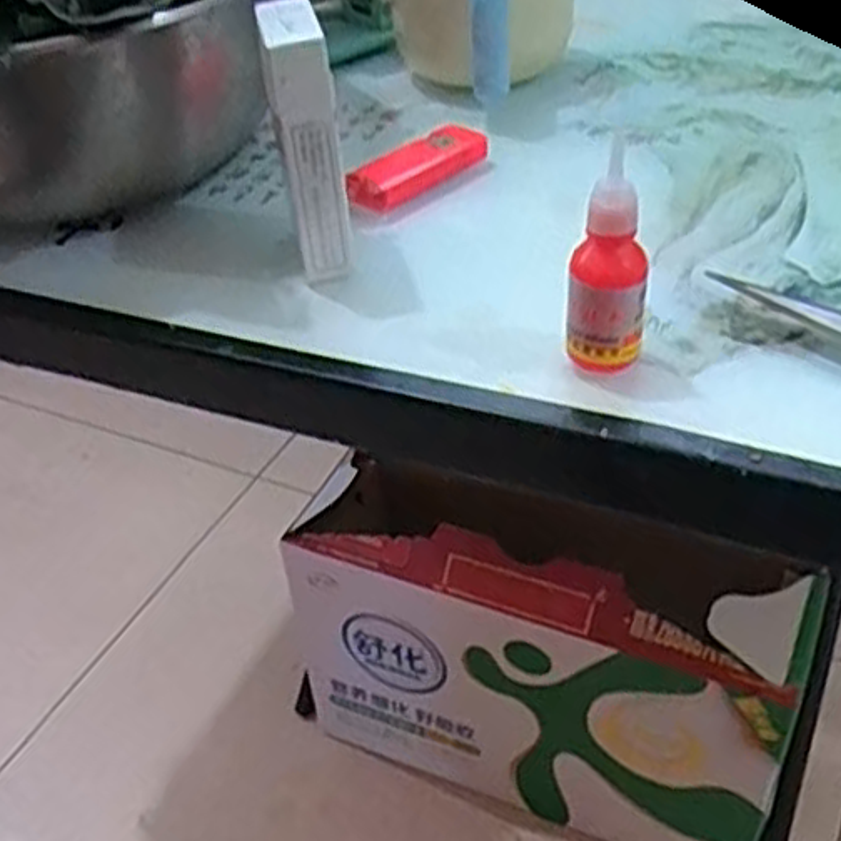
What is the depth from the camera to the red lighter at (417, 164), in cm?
47.5
